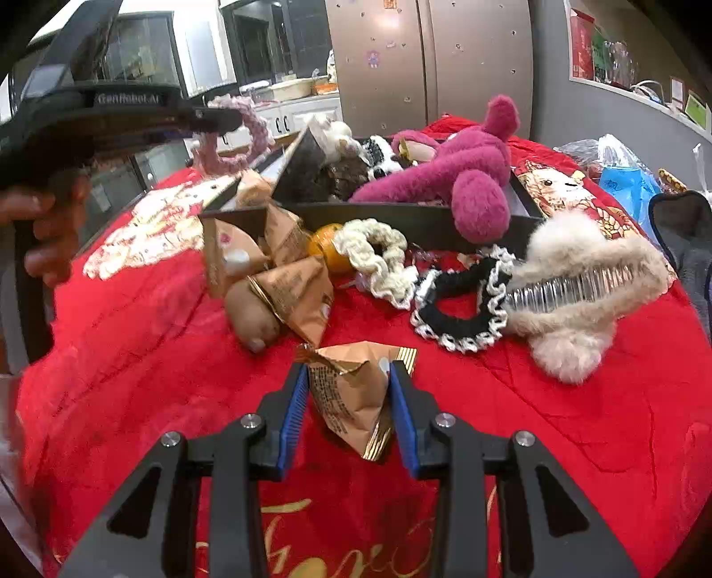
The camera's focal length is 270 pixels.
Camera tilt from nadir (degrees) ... 46
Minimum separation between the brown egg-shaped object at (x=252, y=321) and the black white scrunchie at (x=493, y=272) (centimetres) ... 7.9
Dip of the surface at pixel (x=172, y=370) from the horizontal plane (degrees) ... 0
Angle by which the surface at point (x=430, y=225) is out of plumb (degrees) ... 0
